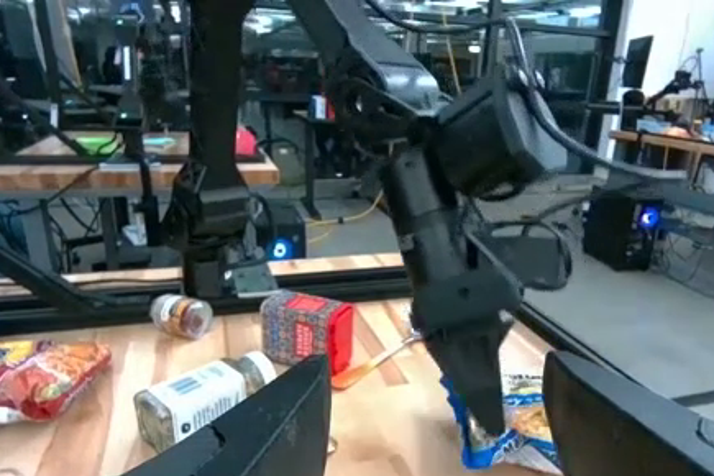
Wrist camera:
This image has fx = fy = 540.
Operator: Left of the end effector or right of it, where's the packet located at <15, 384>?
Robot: left
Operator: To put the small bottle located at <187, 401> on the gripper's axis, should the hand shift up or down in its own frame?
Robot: down
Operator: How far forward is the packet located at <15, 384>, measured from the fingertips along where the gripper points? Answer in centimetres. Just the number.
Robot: 27
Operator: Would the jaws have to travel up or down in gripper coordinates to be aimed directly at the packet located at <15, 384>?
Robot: down
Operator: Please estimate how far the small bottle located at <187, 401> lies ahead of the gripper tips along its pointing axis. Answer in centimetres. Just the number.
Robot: 26
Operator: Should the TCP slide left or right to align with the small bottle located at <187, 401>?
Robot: left
